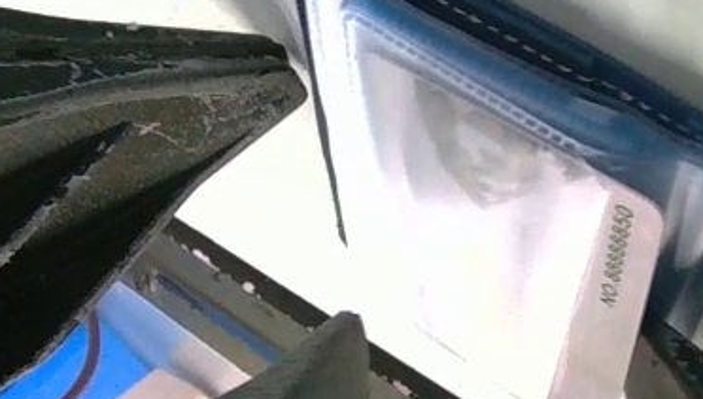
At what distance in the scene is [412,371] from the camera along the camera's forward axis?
0.264 m

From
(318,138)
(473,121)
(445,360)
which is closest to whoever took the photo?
(473,121)

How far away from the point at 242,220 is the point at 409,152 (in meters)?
0.137

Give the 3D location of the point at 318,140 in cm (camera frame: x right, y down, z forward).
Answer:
(-0.7, -1.3, 19.0)

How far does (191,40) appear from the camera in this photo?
0.517 ft

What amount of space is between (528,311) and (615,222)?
39 mm

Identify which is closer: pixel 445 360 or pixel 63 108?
pixel 63 108

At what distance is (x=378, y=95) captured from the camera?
5.36 inches

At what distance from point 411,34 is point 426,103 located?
0.041ft

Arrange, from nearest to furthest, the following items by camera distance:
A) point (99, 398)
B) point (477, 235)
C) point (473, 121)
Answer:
point (473, 121)
point (477, 235)
point (99, 398)

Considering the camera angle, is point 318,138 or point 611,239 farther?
point 318,138

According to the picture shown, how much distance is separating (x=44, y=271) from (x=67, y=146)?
3.2 cm

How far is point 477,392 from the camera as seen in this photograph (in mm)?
236

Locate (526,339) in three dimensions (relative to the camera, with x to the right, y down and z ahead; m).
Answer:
(0.035, 0.028, 0.157)

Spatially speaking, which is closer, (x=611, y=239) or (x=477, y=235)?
(x=611, y=239)

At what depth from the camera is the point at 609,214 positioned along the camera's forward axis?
11.4cm

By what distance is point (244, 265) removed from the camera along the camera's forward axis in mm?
310

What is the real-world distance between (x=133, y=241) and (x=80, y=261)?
0.40 inches

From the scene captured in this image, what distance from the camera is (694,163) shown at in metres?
0.101

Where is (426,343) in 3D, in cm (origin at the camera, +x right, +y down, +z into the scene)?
(2.2, 4.2, 23.5)

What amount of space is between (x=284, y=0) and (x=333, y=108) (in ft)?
0.075

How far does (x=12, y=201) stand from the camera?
0.480 ft

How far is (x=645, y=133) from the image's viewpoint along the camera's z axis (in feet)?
0.339
